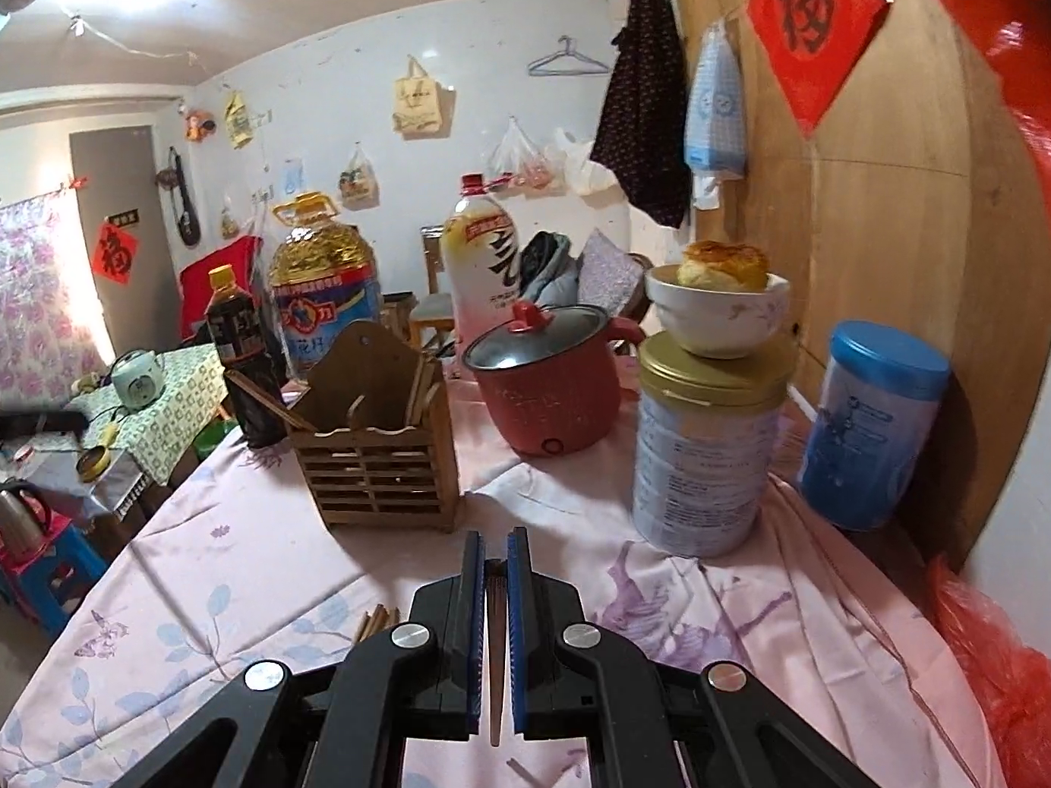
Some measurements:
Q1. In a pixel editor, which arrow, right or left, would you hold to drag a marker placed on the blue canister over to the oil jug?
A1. left

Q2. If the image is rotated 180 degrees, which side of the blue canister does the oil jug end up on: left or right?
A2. right

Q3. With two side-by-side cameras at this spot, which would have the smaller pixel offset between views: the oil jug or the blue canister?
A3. the oil jug

